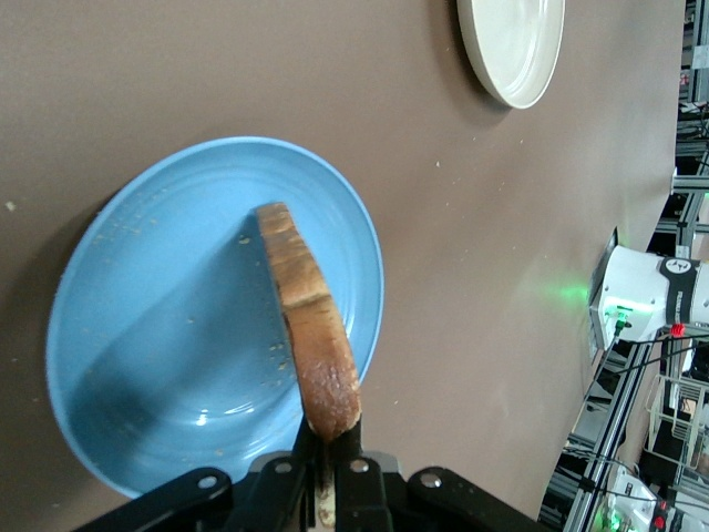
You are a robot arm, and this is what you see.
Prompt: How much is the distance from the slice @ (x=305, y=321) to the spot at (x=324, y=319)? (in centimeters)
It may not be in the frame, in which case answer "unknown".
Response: 0.6 centimeters

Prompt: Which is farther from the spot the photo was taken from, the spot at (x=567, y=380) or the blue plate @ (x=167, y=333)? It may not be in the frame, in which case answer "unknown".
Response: The spot at (x=567, y=380)

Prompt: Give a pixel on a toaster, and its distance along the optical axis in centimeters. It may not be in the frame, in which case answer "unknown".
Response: unknown

